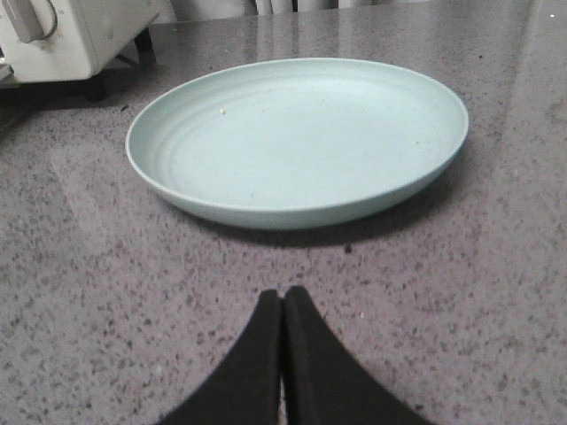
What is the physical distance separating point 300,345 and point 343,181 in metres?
0.169

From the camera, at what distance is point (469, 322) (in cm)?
16.6

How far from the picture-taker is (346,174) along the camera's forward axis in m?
0.251

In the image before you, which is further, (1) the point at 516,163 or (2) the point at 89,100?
(2) the point at 89,100

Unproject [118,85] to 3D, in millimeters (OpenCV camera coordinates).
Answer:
(-158, -110, 409)

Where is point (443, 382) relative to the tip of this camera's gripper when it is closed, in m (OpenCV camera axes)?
(0.052, 0.029, 0.030)

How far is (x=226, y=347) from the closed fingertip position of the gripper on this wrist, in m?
0.058

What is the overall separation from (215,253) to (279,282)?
38 millimetres

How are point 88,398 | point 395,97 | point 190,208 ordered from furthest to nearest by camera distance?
point 395,97 > point 190,208 > point 88,398

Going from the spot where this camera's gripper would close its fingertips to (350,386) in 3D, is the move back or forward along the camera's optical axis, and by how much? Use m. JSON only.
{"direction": "back", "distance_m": 0.047}

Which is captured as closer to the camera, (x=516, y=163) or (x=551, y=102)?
(x=516, y=163)

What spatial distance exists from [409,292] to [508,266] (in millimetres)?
46

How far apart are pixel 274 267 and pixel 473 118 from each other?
0.630 ft

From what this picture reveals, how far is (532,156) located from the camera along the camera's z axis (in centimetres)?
25.7

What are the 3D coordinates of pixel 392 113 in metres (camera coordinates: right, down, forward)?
(0.074, -0.063, 0.304)

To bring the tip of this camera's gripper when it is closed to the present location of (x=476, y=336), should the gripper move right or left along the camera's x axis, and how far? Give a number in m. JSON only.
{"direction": "right", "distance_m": 0.069}

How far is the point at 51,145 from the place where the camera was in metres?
0.317

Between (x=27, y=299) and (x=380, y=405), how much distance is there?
182mm

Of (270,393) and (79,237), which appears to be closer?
(270,393)

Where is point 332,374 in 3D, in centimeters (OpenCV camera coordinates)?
(0.8, 2.9, 7.4)

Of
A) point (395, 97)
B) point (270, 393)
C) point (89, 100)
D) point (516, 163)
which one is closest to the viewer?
point (270, 393)

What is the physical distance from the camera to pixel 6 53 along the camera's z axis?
0.336m

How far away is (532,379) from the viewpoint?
146 millimetres

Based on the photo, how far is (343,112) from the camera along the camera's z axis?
12.48 inches

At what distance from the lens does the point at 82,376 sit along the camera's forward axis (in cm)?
16.0

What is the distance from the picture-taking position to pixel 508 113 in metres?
0.303

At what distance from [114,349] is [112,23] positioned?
1.008 feet
